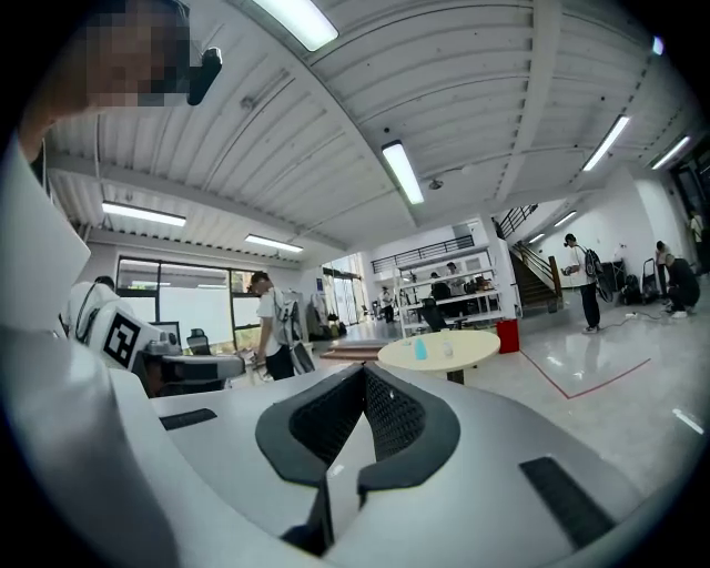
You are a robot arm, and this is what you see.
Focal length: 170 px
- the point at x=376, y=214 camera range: 3.1 metres
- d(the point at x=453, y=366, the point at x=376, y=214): 2.9 metres
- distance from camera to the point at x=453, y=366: 0.8 metres
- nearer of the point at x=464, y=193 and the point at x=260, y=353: the point at x=260, y=353
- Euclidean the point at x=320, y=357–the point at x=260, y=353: 3.0 metres
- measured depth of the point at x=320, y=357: 4.0 metres
